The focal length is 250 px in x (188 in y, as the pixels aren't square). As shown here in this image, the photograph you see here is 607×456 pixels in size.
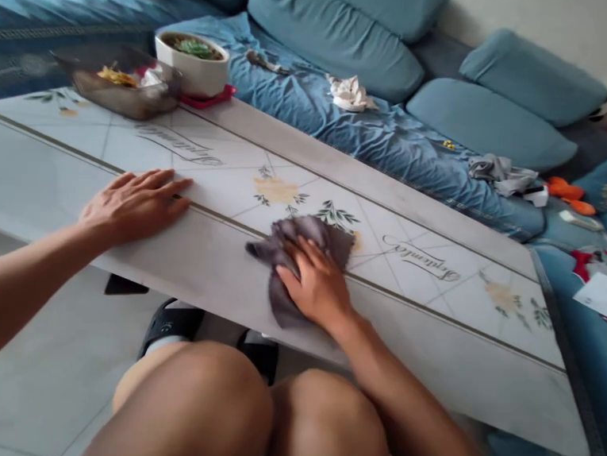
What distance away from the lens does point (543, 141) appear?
122.5 cm

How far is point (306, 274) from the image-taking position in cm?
36.3

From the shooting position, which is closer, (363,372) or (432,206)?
(363,372)

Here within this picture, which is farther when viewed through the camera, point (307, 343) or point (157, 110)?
point (157, 110)

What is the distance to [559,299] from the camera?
0.846 metres

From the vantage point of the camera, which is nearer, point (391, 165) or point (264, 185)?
point (264, 185)

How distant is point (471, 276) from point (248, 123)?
0.734 m

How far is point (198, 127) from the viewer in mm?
528

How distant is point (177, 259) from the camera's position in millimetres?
353

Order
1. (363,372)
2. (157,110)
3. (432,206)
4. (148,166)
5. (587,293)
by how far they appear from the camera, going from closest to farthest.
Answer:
1. (363,372)
2. (148,166)
3. (157,110)
4. (432,206)
5. (587,293)

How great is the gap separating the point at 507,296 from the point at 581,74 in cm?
127.4

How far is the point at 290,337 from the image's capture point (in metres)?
0.324

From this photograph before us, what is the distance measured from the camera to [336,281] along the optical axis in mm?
376

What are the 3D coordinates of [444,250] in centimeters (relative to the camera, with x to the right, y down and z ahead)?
(34.0, 7.2, 58.8)

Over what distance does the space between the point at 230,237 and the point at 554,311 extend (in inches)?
44.16

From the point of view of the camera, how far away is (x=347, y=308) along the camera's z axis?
34.2 centimetres

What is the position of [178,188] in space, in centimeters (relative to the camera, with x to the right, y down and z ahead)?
(-20.3, -8.3, 40.5)

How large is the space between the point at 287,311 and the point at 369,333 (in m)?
0.116

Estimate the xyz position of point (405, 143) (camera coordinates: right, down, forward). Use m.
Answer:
(0.413, -0.450, 0.999)

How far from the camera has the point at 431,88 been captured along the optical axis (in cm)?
120.5

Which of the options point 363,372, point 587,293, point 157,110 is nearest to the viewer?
point 363,372

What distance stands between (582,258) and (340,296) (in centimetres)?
119.4

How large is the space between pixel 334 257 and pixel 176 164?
36.2 cm
